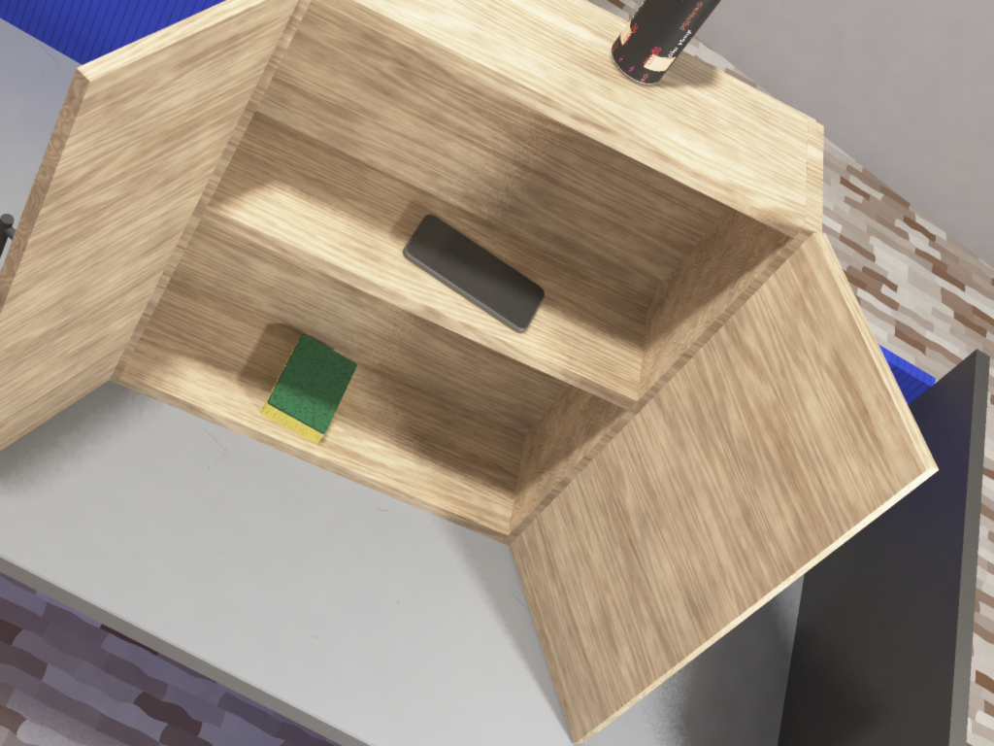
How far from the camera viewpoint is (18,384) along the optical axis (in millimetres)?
1488

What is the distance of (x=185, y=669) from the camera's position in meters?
2.54

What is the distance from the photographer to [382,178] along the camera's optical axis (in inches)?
63.86

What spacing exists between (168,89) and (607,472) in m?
0.66

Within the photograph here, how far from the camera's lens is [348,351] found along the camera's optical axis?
1.85m

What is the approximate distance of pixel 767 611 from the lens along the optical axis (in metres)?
1.97

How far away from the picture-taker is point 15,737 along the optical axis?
7.731 feet

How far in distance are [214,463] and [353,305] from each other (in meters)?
0.24

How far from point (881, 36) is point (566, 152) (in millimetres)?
2685

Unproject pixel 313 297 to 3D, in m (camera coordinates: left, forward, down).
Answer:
(0.209, 1.789, -0.086)

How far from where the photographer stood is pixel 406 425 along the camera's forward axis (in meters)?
1.84

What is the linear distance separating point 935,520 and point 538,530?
1.480 ft

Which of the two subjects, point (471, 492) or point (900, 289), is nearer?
point (471, 492)

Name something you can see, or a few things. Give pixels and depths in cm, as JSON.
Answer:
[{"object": "sponge", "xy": [309, 389], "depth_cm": 177.1}]

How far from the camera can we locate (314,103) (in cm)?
157.4

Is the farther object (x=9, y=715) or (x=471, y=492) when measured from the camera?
(x=9, y=715)

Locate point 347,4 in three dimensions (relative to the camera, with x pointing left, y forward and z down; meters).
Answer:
(0.123, 1.293, -0.303)

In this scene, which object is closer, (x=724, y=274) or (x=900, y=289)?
(x=724, y=274)
